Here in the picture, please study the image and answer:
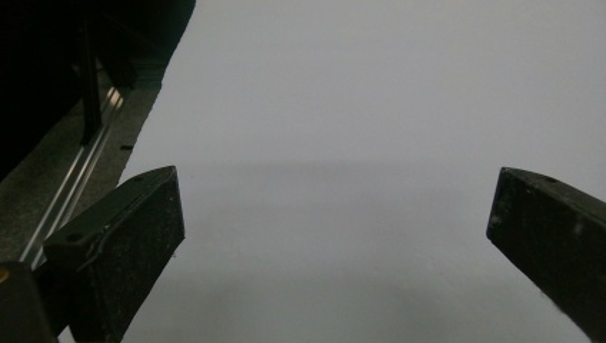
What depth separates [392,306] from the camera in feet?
0.390

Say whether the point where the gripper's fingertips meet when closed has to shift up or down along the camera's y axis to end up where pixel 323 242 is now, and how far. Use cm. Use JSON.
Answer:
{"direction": "down", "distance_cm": 2.5}

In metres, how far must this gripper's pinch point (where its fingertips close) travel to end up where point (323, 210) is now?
0.036

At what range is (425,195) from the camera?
150 millimetres

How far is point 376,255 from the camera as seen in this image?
132 mm

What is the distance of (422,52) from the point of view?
0.761 ft

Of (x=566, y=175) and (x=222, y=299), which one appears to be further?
(x=566, y=175)

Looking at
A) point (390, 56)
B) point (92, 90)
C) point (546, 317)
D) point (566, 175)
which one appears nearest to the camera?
point (546, 317)

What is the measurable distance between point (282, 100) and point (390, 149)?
7.6 cm

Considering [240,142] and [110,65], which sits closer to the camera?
[240,142]

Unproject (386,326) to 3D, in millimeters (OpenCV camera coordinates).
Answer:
(32, 58, 114)

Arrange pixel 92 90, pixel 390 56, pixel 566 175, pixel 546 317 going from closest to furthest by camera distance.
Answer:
pixel 546 317 → pixel 566 175 → pixel 390 56 → pixel 92 90

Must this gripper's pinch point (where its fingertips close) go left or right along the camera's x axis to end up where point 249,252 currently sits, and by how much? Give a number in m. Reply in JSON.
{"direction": "left", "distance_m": 0.033}

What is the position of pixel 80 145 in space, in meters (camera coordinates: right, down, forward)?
(-0.678, -0.079, 0.942)

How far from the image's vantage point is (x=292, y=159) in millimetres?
168

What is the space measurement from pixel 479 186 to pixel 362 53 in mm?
132

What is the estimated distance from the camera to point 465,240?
0.442 feet

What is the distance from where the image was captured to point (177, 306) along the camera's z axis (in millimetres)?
121

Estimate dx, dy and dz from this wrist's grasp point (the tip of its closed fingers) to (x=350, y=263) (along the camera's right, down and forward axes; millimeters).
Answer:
(10, 32, 17)

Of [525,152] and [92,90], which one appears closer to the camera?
[525,152]

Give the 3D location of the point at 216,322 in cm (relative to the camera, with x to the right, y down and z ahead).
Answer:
(-3.2, 5.8, 11.7)

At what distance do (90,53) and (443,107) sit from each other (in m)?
1.010

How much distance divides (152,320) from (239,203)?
0.195 ft

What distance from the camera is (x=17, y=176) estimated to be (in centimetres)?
87.6

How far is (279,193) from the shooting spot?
0.505 ft

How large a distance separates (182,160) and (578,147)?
21.6 cm

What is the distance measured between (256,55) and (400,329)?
7.99 inches
